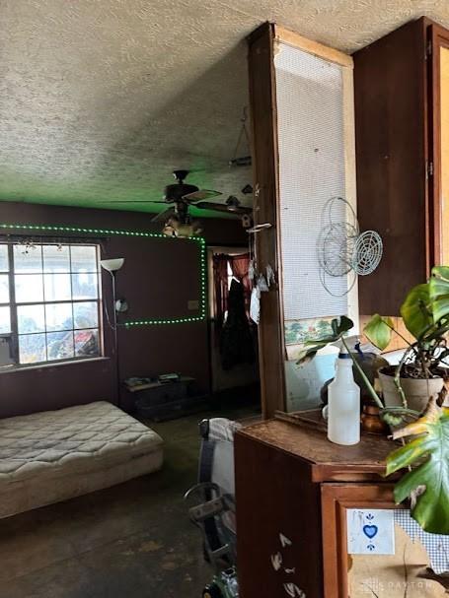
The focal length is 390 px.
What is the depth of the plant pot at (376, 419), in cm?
104.5
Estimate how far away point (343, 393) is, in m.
0.987
